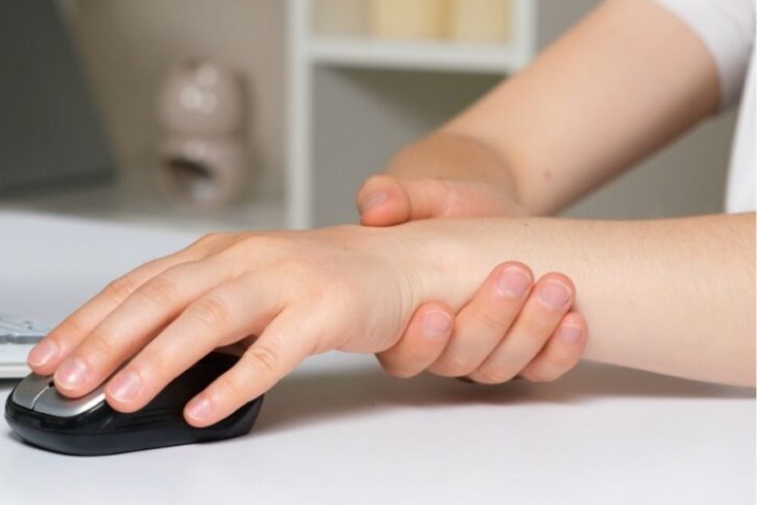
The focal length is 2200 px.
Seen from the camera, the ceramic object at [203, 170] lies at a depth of 2.12 metres.
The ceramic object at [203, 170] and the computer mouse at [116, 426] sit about 1.32 metres from each other.
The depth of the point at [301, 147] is 1.91 metres.
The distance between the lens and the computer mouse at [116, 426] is 0.80 metres.
